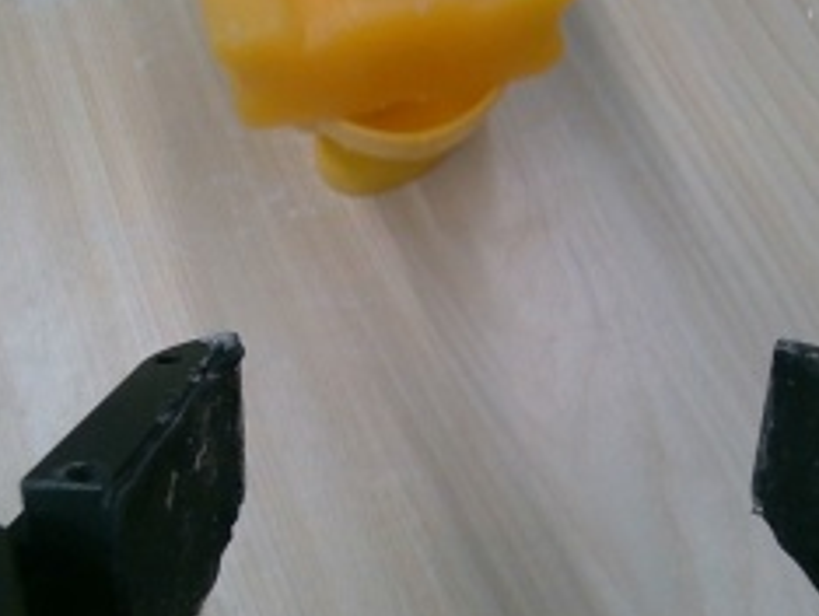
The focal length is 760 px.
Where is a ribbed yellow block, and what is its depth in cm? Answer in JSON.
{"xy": [383, 5], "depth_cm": 13.9}
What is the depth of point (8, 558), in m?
0.06
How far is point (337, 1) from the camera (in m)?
0.14
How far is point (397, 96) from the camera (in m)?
0.16
